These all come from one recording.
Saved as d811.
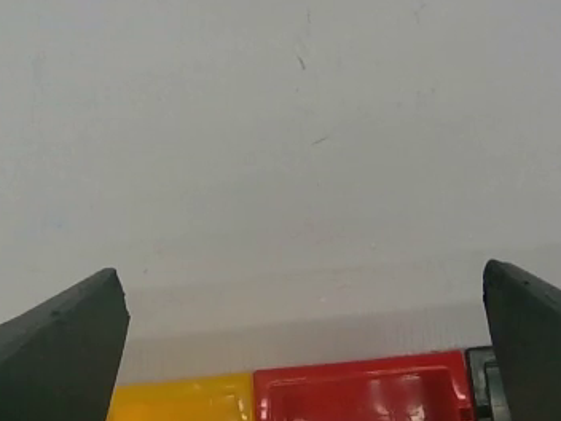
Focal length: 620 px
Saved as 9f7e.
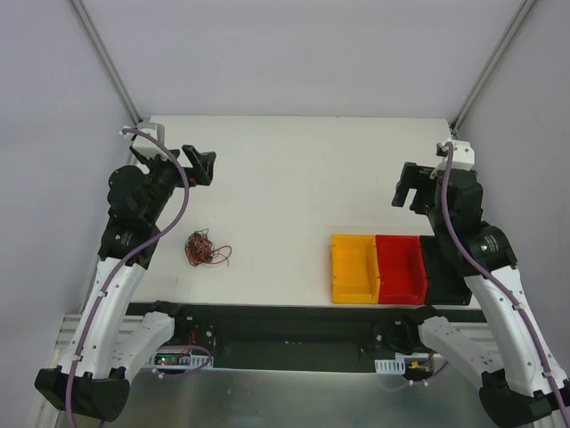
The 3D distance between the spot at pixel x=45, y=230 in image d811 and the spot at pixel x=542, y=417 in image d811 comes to 42.8 centimeters.
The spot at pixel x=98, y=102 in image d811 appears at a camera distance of 50.0 centimeters.
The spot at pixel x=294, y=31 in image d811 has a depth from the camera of 50.2 centimeters.
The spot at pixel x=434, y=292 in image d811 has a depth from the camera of 43.5 centimeters.
